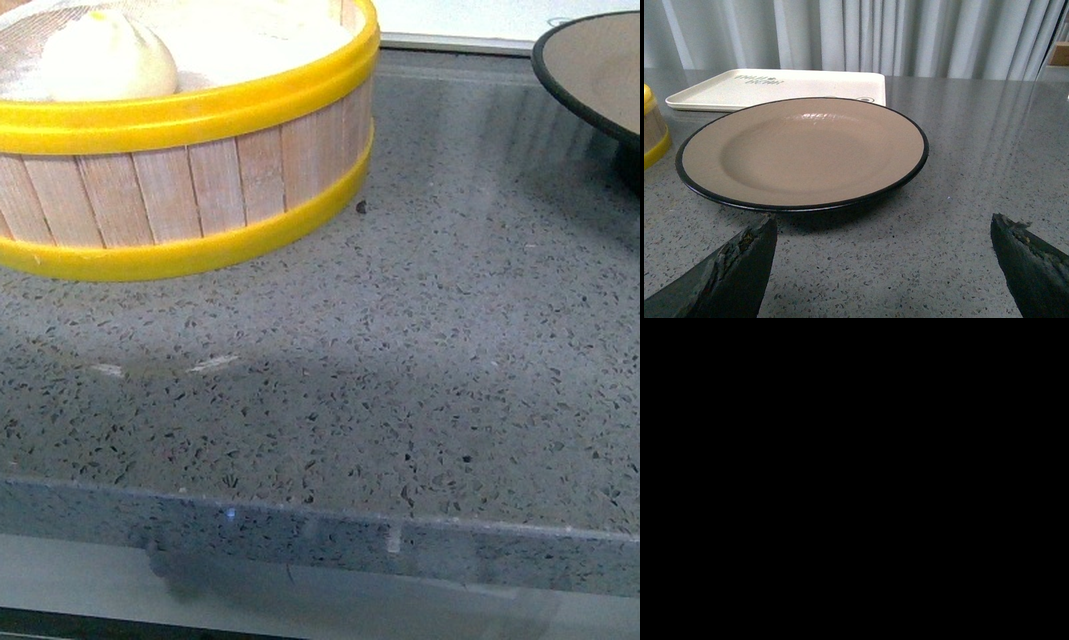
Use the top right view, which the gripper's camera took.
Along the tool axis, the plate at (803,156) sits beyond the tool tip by 17 cm.
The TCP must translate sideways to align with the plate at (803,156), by 7 cm left.
